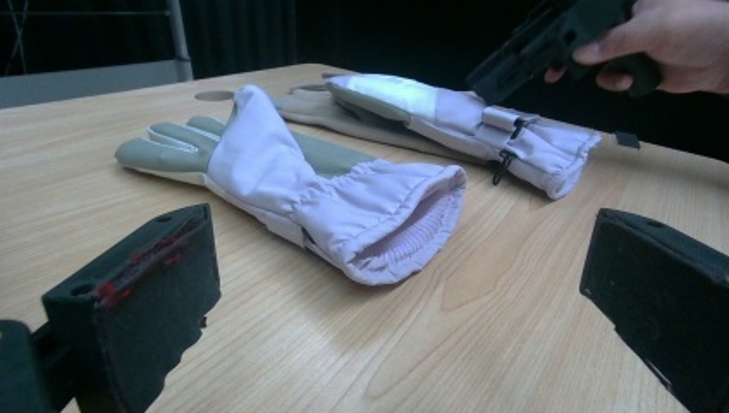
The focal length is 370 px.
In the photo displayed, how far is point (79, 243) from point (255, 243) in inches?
3.74

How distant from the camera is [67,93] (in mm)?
788

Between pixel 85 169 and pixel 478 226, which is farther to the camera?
pixel 85 169

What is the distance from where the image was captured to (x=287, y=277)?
0.627 ft

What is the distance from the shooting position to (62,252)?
0.20 metres

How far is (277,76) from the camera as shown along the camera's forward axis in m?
0.57

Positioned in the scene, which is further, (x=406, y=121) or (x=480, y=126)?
(x=406, y=121)

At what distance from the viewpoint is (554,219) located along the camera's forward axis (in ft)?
0.84

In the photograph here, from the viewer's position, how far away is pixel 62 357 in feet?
0.18

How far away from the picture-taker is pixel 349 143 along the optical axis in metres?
0.35

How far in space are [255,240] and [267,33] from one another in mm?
912

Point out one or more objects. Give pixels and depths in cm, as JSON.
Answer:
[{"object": "lilac glove", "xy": [301, 183], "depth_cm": 20.9}]

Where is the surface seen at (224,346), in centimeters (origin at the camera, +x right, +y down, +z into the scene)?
(-5.8, 5.8, 15.4)

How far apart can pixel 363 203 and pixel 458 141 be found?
14.8cm

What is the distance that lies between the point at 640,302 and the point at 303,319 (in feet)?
0.43

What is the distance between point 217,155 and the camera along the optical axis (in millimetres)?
236

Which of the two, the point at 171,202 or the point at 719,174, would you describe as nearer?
the point at 171,202

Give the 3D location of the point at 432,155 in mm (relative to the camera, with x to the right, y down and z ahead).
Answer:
(62, -47, 341)
